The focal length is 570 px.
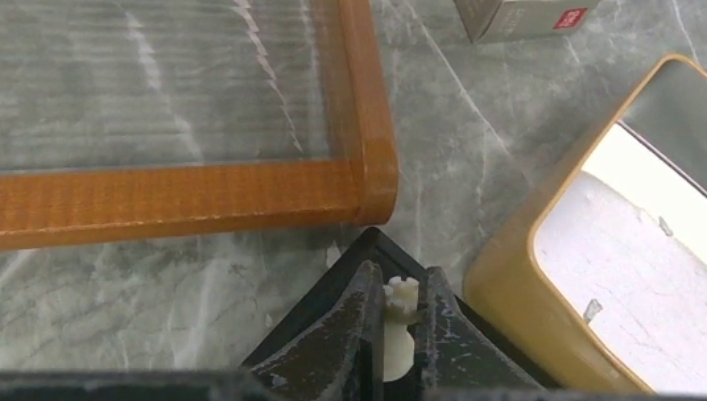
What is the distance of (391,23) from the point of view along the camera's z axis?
242 mm

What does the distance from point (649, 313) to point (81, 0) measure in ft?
0.791

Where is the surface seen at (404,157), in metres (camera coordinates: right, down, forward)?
(0.020, -0.016, 0.218)

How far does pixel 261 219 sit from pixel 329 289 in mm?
29

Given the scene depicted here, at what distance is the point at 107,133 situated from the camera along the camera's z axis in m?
0.200

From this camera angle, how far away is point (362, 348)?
9.2 cm

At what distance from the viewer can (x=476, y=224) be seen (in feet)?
0.697

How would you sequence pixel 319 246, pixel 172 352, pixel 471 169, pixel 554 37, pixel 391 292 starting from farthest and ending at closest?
pixel 554 37
pixel 471 169
pixel 319 246
pixel 172 352
pixel 391 292

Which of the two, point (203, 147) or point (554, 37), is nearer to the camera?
point (203, 147)

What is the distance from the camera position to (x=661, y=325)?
207mm

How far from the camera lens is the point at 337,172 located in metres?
0.183

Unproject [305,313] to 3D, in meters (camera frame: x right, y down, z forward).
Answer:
(-0.014, 0.034, 0.173)

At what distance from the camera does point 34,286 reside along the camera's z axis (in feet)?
0.589

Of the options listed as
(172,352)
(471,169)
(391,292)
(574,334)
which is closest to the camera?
(391,292)

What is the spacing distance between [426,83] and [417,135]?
0.025 meters

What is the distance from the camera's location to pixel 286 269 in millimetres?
194

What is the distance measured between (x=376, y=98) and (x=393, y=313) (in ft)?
0.255

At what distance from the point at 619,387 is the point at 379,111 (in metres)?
0.108

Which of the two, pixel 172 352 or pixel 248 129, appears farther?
pixel 248 129

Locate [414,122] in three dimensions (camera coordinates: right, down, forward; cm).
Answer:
(2.5, -3.1, 22.5)

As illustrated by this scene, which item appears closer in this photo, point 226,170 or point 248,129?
point 226,170

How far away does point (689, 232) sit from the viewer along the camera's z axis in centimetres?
22.5

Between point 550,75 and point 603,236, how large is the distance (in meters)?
0.078
